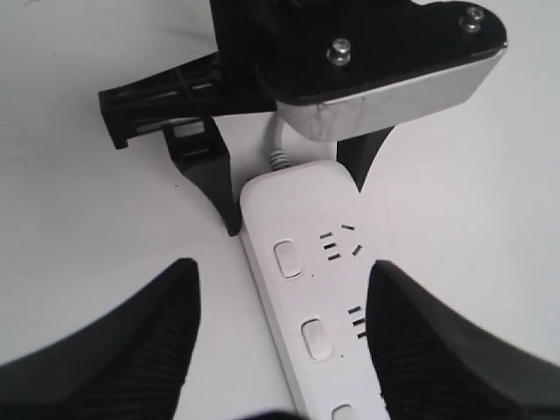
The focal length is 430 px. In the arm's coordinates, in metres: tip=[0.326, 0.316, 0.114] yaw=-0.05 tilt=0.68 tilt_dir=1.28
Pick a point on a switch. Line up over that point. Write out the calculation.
Switch: pixel (317, 339)
Where the gripper would land: (233, 318)
Error right in the picture ~ 0.040 m
Error up in the picture ~ -0.009 m
Picture right, in the arm's axes = (cos(yaw), sin(yaw)) = (cos(-0.05), sin(-0.05)) = (0.999, -0.050)
Picture up, in the arm's axes = (-sin(yaw), cos(yaw)) = (0.050, 0.999)
Move = error right * picture right + error up * picture up = 0.040 * (0.999, -0.050) + (-0.009) * (0.050, 0.999) = (0.040, -0.011) m
New position = tip + move = (0.326, 0.316) + (0.040, -0.011) = (0.366, 0.305) m
Distance to move = sqrt(0.040**2 + (-0.011)**2) = 0.041 m
Lined up already (within 0.02 m)? 0.041 >= 0.02, so no
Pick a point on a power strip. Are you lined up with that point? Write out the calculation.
Power strip: pixel (297, 211)
Where the gripper would land: (233, 318)
Error right in the picture ~ 0.030 m
Error up in the picture ~ 0.058 m
Picture right, in the arm's axes = (cos(yaw), sin(yaw)) = (cos(-0.05), sin(-0.05)) = (0.999, -0.050)
Picture up, in the arm's axes = (-sin(yaw), cos(yaw)) = (0.050, 0.999)
Move = error right * picture right + error up * picture up = 0.030 * (0.999, -0.050) + 0.058 * (0.050, 0.999) = (0.033, 0.056) m
New position = tip + move = (0.326, 0.316) + (0.033, 0.056) = (0.359, 0.372) m
Distance to move = sqrt(0.033**2 + 0.056**2) = 0.065 m
Lined up (within 0.02 m)? 0.065 >= 0.02, so no
